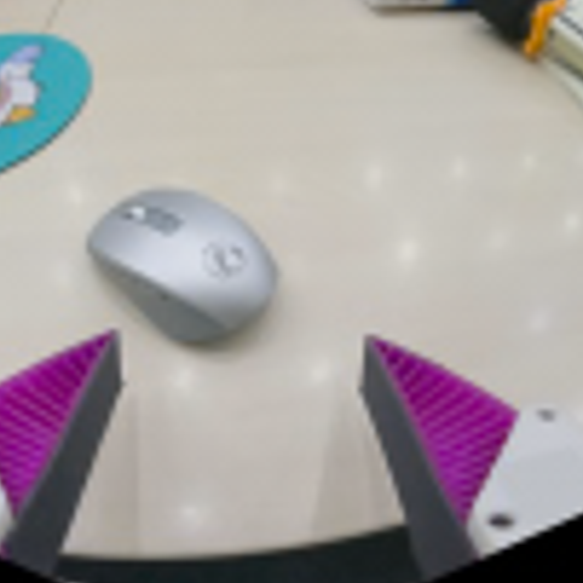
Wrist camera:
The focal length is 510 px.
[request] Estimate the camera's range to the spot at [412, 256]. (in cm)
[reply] Around 27.1 cm
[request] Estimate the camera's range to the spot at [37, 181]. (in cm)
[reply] Around 28.0 cm
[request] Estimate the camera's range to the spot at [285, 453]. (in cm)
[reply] Around 20.6 cm
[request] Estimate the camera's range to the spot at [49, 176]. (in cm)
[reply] Around 28.3 cm
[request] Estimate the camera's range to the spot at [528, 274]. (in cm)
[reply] Around 26.8 cm
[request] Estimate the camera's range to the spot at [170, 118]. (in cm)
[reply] Around 32.3 cm
